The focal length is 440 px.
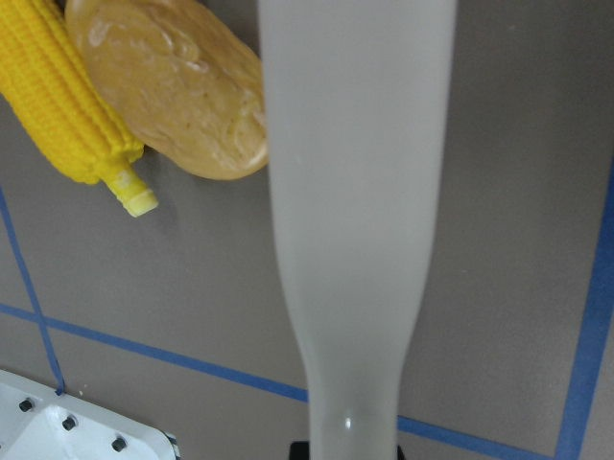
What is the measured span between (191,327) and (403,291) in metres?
0.219

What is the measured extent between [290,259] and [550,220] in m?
0.122

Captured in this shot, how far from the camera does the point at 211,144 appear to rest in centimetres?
17.8

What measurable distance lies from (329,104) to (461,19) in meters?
0.102

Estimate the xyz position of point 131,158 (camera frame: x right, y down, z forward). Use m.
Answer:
(-0.099, -0.040, 0.250)

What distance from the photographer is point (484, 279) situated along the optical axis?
198 mm

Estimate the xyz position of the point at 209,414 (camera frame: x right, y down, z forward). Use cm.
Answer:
(-7.2, 13.6, 32.4)

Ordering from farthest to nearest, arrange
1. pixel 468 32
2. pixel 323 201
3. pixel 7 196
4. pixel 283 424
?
pixel 7 196
pixel 283 424
pixel 468 32
pixel 323 201

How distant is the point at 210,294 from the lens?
0.278 m

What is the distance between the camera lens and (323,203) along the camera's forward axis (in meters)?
0.102

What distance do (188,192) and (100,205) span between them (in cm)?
7.8

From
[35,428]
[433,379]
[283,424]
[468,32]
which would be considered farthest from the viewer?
[35,428]

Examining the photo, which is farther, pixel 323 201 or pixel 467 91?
pixel 467 91

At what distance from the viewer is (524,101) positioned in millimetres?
166

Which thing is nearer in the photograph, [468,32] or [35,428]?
[468,32]

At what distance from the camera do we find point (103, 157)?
0.227m

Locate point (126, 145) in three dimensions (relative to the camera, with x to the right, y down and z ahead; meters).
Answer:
(-0.095, -0.044, 0.232)

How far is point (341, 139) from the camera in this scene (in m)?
0.097

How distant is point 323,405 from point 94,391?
1.109 ft

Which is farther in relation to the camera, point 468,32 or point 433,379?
point 433,379

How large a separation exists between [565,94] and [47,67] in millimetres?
230

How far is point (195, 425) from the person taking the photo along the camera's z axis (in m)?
0.337

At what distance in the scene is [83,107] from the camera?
0.220m
